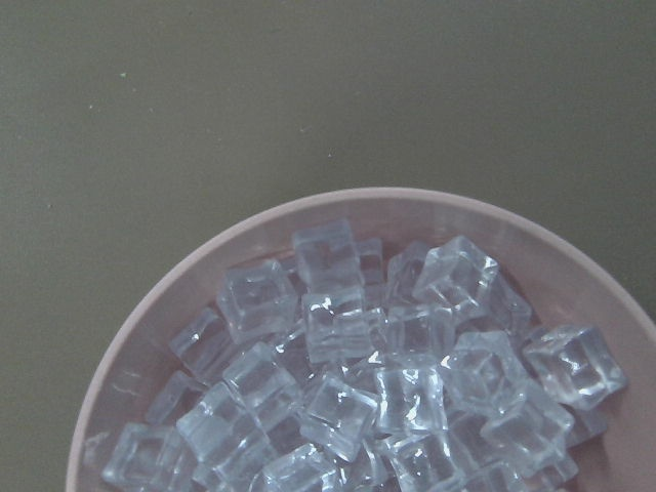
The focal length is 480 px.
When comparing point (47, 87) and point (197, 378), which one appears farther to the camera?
point (47, 87)

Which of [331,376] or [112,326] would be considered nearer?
[331,376]

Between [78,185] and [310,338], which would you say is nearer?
[310,338]

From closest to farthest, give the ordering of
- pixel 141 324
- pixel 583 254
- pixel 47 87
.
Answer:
pixel 141 324
pixel 583 254
pixel 47 87

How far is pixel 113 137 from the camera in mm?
262

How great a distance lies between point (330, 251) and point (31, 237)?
183mm

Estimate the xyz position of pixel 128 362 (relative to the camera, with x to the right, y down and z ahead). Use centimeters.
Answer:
(-7.6, 4.3, 18.1)

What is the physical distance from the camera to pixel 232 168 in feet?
0.844

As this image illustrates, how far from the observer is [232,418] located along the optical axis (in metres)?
0.184

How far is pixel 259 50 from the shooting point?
259mm

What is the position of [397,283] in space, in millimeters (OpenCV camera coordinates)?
(28, 14, 196)

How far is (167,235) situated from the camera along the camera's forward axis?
10.14 inches

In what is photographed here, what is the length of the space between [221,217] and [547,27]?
20.1cm

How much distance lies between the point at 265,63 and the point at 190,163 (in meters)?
0.068

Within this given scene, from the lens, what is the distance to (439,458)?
185 mm

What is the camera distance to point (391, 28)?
25.6 centimetres

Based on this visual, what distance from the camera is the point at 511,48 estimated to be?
25.2cm

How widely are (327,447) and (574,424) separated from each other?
0.094 m

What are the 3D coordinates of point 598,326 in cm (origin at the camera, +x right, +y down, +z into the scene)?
(9.5, 2.7, 16.8)

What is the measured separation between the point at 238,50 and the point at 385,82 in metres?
0.082

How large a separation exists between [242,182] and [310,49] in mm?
81

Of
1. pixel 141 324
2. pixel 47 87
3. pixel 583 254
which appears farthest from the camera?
pixel 47 87

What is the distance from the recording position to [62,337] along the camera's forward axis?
0.845ft
